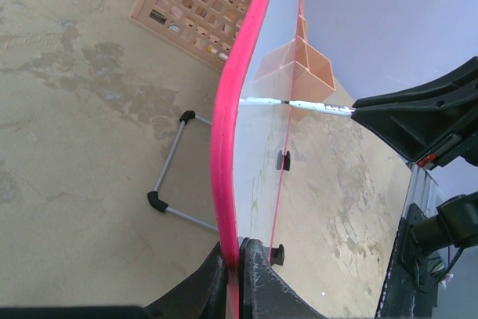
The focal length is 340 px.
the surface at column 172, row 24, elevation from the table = 2.6 centimetres
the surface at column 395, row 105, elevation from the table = 20.9 centimetres
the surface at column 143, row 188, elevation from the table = 0.0 centimetres
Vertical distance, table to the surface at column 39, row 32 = 0.0 centimetres
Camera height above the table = 31.1 centimetres
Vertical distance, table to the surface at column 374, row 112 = 19.0 centimetres
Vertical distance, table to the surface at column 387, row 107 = 20.3 centimetres
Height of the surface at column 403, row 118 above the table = 20.8 centimetres
